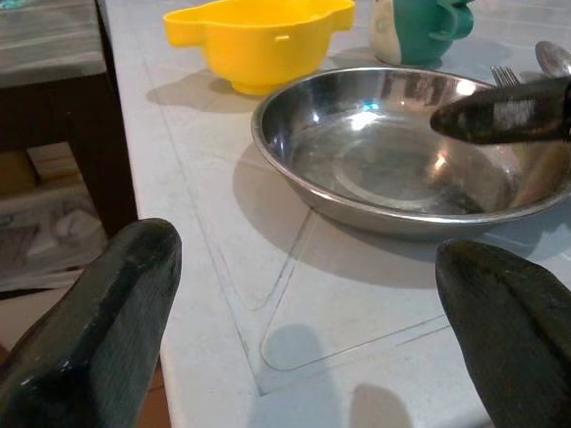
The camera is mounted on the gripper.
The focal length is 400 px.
**Question:** Please tell me the depth of point (x=423, y=361) as seen from the camera. Answer in a sentence.
**Answer:** The depth is 13 centimetres.

**Question:** What's the z-distance of point (x=339, y=214) from the camera? Answer in a sentence.
**Answer:** I'd estimate 18 centimetres.

**Question:** i need the depth for point (x=403, y=361)
Answer in a sentence.
**Answer:** I'd say 13 centimetres.

**Question:** From the camera's viewpoint, is point (x=53, y=206) closer in than point (x=408, y=212)?
**Answer:** No

